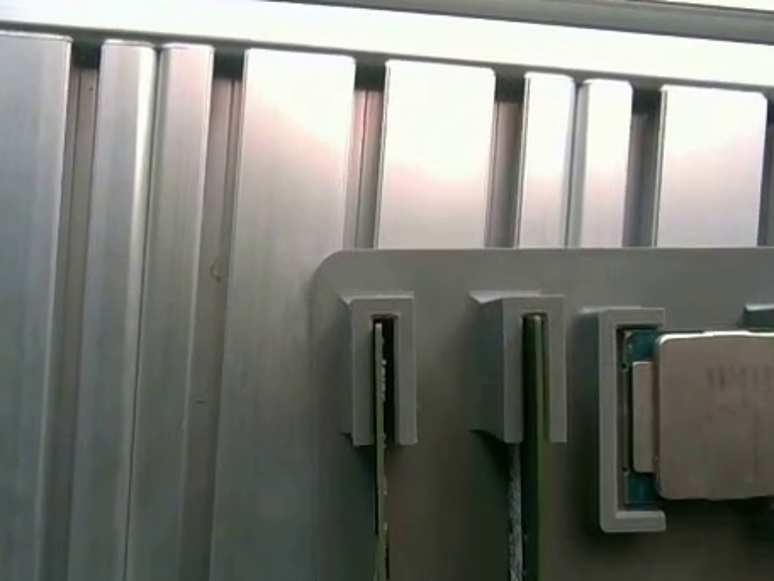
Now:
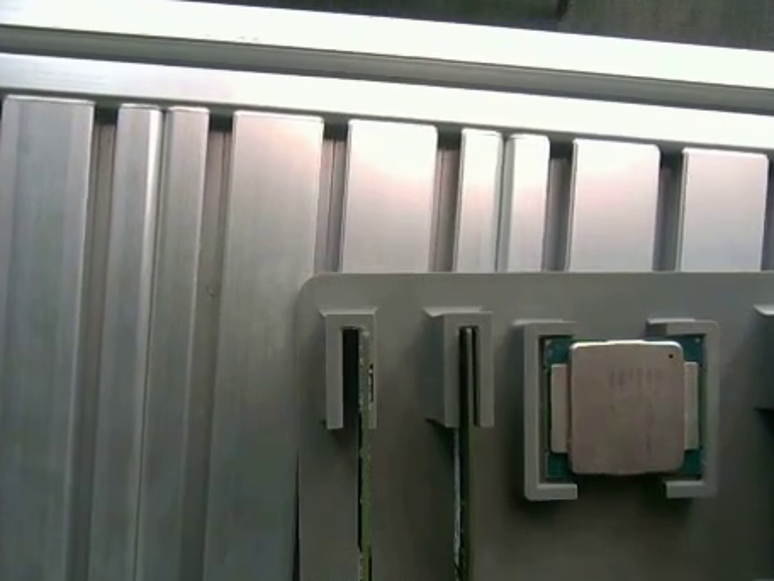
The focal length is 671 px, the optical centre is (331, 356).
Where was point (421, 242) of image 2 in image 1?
[475, 212]
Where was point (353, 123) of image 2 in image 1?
[392, 64]
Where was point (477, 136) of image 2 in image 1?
[544, 82]
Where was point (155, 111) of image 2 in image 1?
[147, 48]
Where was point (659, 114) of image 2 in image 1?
[767, 55]
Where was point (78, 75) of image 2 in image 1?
[52, 4]
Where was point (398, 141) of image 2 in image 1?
[446, 87]
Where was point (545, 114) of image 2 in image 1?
[627, 55]
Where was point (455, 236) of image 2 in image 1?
[516, 206]
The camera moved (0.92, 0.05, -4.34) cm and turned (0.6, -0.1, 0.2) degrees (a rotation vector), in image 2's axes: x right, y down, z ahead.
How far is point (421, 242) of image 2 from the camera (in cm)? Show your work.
In image 1: (475, 212)
Lens distortion: small
With the camera's turn undone = (475, 212) rotated by (-0.6, 0.1, -0.2) degrees = (475, 219)
Parallax in x = 475 - 421 = 54 px
Pixels from centre = 475 - 331 = 144 px
Depth = (focal length * move right - pixels from centre * move ahead) / parallax = (671 * 0.92 - 144 * (-4.34)) / 54 = (617.32 - (-624.96)) / 54 = 1242.28 / 54 = 23.0 cm
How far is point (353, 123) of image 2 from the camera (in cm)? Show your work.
In image 1: (392, 64)
Lens distortion: small
With the camera's turn undone = (392, 64) rotated by (-0.6, 0.1, -0.2) degrees = (392, 72)
Parallax in y = 72 - 123 = -51 px
Pixels from centre = 72 - 356 = -284 px
Depth = (focal length * move down - pixels from centre * move ahead) / parallax = (671 * 0.05 - (-284) * (-4.34)) / (-51) = (33.55 - 1232.56) / (-51) = -1199.01 / (-51) = 23.5 cm
